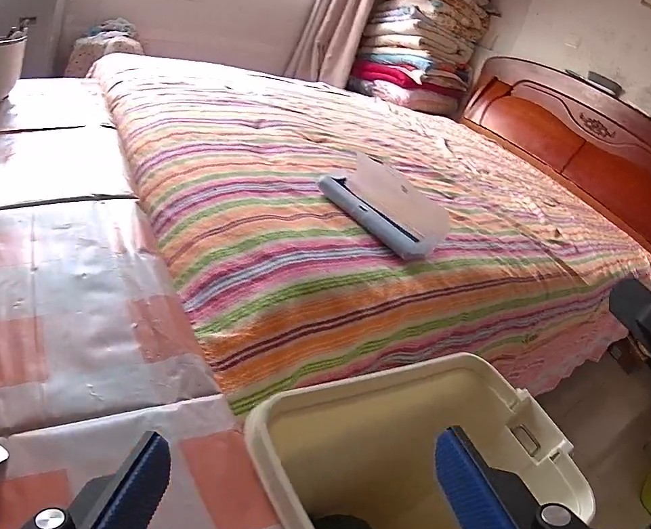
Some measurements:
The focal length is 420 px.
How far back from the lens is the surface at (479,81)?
Around 2344 millimetres.
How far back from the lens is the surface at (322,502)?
Around 295 millimetres.
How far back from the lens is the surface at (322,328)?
Around 312 millimetres.
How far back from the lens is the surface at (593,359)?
Around 1161 millimetres.
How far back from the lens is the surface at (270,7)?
Around 2389 millimetres.
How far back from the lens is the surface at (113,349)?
Around 212 millimetres.
